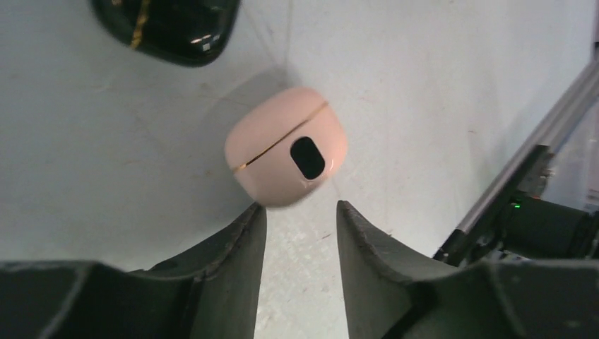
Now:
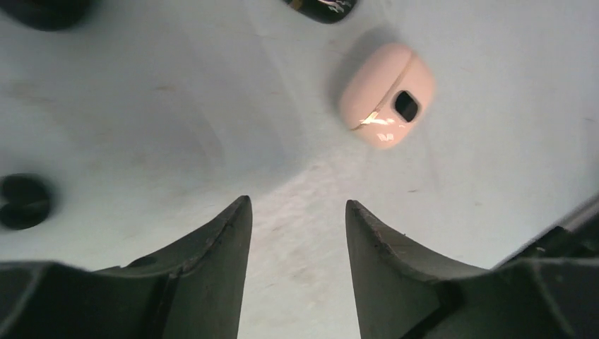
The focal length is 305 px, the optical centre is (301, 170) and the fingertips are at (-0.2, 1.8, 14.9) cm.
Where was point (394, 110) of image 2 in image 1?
[293, 157]
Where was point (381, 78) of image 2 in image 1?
[277, 124]
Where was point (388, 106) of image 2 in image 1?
[289, 158]
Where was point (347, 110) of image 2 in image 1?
[230, 157]
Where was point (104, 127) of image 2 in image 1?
out of view
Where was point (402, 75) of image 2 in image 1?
[307, 121]
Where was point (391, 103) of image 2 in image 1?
[289, 151]
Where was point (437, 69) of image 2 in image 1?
[338, 102]
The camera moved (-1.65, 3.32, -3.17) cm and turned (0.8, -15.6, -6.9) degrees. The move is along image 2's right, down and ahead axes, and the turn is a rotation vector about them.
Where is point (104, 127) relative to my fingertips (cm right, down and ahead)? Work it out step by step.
In image 1: out of view, so can't triangulate
Depth by eye: about 14.0 cm
Right of the camera = (x - centre x) * depth / focal length = (104 - 301) * 14.0 / 305 = -9.0 cm
Down from the camera = (y - centre y) * depth / focal length = (127 - 170) * 14.0 / 305 = -2.0 cm
From the fingertips = (right, down, depth) - fingertips = (-9.0, -2.0, 14.0) - (-0.2, 1.8, 14.9) = (-8.8, -3.8, -0.9) cm
Between the fingers? no
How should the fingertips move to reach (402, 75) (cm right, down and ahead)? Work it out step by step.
In image 1: (307, 121)
Lens distortion: small
Without the rotation = (307, 121) rotated by (-0.8, 15.6, 6.9) degrees = (398, 129)
Disparity in y = 129 - 75 = 54 px
Pixels from centre = 129 - 170 = -41 px
Depth = (focal length * move down - pixels from centre * move ahead) / disparity = (305 * 3.32 - (-41) * (-3.17)) / 54 = (1012.6 - 129.97) / 54 = 882.63 / 54 = 16.3 cm
Right of the camera = (x - centre x) * depth / focal length = (402 - 301) * 16.3 / 305 = 5.4 cm
Down from the camera = (y - centre y) * depth / focal length = (75 - 170) * 16.3 / 305 = -5.1 cm
From the fingertips = (right, down, depth) - fingertips = (5.4, -5.1, 16.3) - (-0.2, 1.8, 14.9) = (5.6, -6.9, 1.4) cm
Between the fingers? no
